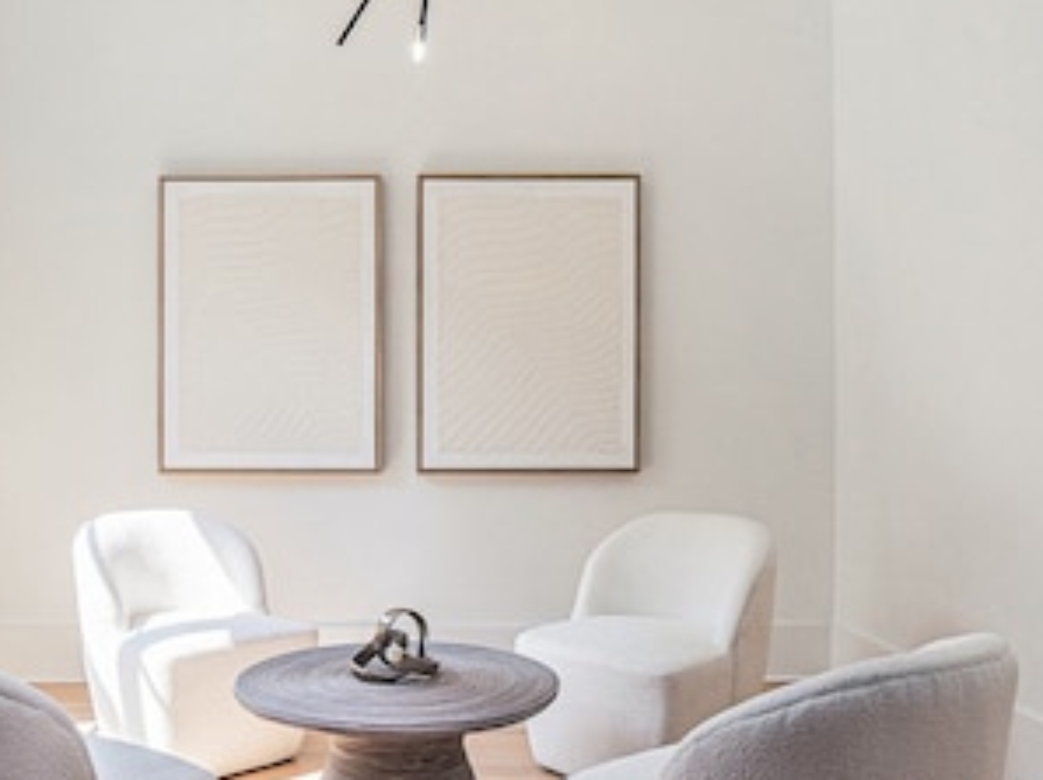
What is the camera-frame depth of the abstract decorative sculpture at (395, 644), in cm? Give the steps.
Edge pixels: (350, 665), (441, 665)
True span across the view ≈ 23.4 cm
Span in the image = 441 - 350 = 91 px
Focal length ≈ 1110 px
Depth = focal length × true span / span in the image = 1110 × 23.4 / 91 = 285.4 cm
